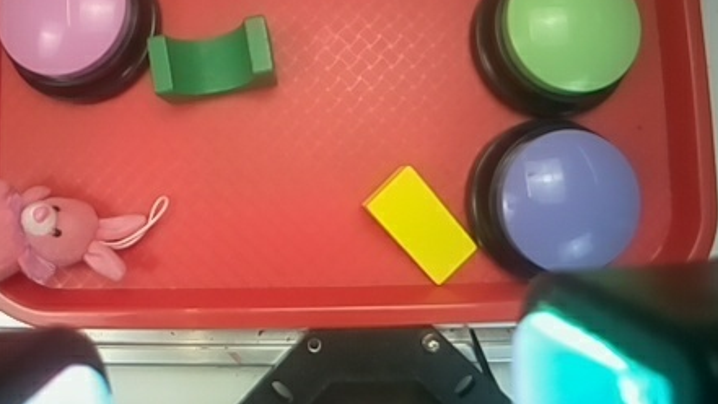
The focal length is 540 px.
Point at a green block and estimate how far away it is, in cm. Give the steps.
Pixel: (210, 61)
Opposite edges: (150, 71), (270, 49)
Size in pixels = √((270 − 150)² + (71 − 49)²) = 122 px
Real size ≈ 6.0 cm
Distance = focal length × real size / size in pixels = 540 × 6.0 / 122 = 26.6 cm
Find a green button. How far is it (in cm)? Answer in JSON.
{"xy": [569, 28], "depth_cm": 26.2}
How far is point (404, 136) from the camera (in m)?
0.294
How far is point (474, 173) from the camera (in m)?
0.291
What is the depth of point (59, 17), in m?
0.263
